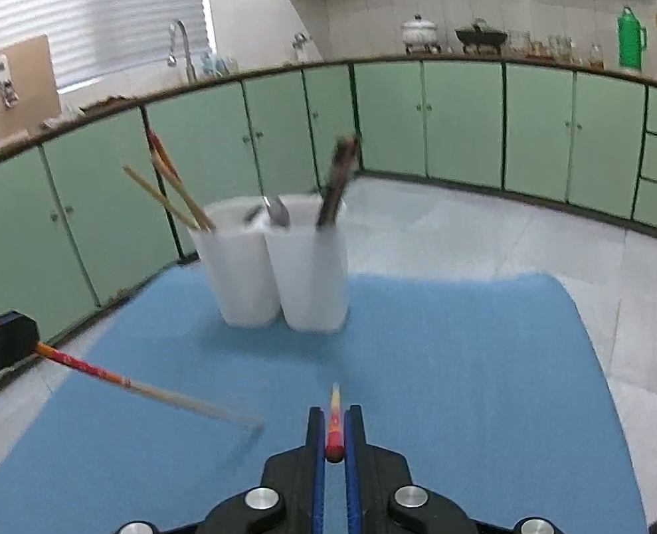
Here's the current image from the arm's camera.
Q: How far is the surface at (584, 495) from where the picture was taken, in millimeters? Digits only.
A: 212
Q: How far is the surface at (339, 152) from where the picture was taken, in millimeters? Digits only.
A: 281
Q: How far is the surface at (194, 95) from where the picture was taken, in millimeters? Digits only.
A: 1541
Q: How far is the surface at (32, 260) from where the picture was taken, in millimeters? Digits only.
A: 1172
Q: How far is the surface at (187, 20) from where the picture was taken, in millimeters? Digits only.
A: 1928
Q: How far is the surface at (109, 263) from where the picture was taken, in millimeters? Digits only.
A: 1434
